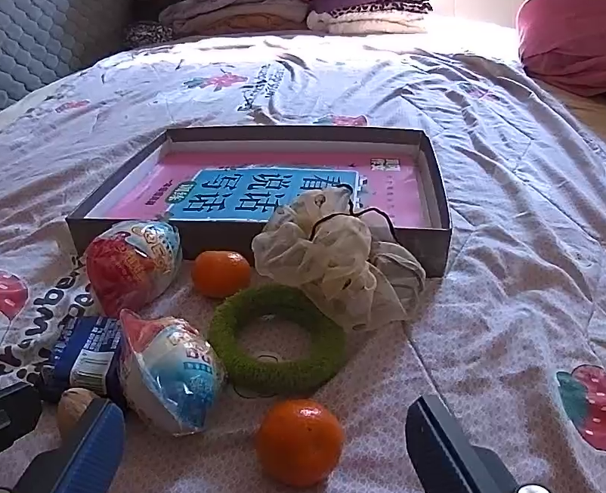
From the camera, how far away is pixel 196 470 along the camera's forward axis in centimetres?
19.9

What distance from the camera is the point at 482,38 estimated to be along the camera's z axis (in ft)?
3.97

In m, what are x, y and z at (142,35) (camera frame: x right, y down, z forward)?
(-0.517, -0.710, 1.367)

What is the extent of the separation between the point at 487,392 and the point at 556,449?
5.2cm

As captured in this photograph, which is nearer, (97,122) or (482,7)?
(97,122)

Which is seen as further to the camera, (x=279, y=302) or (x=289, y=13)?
(x=289, y=13)

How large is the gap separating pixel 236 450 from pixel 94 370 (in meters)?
0.09

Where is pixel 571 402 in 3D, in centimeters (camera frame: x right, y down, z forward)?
(15.5, 8.5, 22.2)

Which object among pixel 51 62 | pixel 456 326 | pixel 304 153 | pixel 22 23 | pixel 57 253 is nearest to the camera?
pixel 456 326

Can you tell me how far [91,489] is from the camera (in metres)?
0.08

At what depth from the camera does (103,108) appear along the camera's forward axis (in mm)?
718

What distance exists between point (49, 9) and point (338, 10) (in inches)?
32.94

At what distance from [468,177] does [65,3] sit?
1235mm

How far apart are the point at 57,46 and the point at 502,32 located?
1.42 m

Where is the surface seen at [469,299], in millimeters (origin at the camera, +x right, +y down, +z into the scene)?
(112, 34, 297)

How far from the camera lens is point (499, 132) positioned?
22.55 inches

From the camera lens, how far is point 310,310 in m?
0.27

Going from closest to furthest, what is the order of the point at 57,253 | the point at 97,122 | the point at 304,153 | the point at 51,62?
the point at 57,253, the point at 304,153, the point at 97,122, the point at 51,62

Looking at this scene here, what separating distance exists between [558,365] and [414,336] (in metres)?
0.09

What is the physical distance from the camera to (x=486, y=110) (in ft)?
2.10

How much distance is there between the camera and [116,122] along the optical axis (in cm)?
65.0

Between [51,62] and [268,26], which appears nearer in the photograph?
[51,62]

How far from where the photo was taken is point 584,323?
27.5 centimetres
